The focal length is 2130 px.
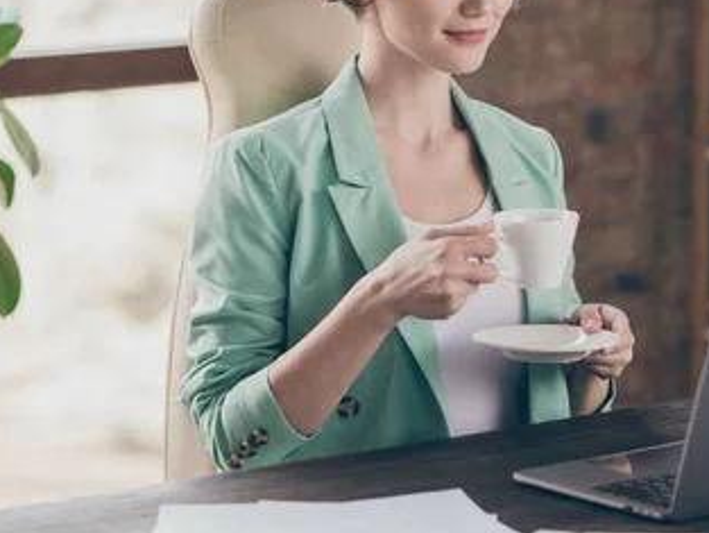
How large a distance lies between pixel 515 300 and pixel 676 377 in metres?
1.91

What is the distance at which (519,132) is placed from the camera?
92.6 inches

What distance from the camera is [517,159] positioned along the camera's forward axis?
229 cm

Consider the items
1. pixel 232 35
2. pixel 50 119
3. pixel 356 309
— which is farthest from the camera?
pixel 50 119

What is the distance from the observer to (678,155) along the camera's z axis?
13.0ft

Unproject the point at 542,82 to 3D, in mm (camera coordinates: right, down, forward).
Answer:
(334, -326, 3759)

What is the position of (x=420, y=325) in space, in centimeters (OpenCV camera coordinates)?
(7, 6, 212)

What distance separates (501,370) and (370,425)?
14cm

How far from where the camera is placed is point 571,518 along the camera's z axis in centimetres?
172

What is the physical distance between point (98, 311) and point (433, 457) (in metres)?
1.74

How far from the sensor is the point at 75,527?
5.69ft

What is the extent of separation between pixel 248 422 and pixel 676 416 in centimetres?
41

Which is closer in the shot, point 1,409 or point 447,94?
point 447,94

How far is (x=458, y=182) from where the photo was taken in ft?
7.35

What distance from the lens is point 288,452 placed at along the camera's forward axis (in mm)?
2073

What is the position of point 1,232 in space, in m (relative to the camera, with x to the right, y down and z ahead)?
(-0.52, -0.05, 3.16)

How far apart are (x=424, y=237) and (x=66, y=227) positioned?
168cm

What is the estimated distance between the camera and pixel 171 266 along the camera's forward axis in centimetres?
364

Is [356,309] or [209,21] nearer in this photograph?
[356,309]

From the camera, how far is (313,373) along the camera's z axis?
199 cm

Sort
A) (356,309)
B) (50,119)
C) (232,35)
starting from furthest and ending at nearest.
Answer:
(50,119)
(232,35)
(356,309)

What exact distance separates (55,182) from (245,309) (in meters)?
1.44

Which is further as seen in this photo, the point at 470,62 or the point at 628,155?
the point at 628,155
